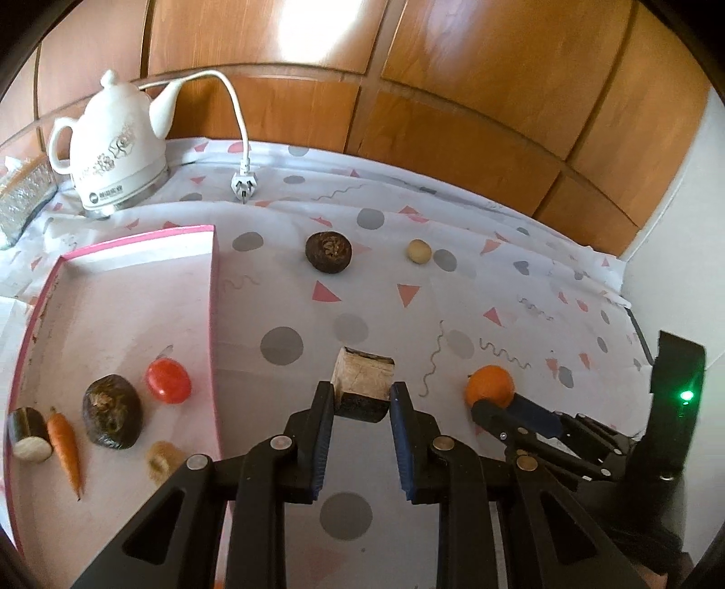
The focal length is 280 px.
The camera sees the point at (325, 317) at a depth of 9 inches.
The point at (433, 299) and the point at (457, 244) differ in depth, and the closer of them is the point at (433, 299).
Straight-line distance, the point at (433, 299) to the point at (457, 244): 4 inches.
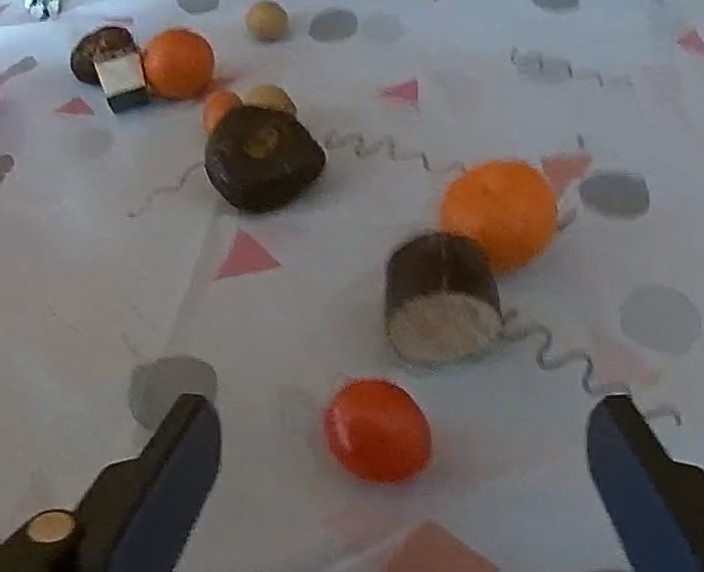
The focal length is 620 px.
The camera sees the small red tomato at (378, 429) at a depth of 6 inches.
The point at (112, 97) and the point at (39, 489) differ in depth, and the closer of them is the point at (39, 489).
Straight-line distance, the orange at (502, 211) to the small red tomato at (378, 429): 3 inches.
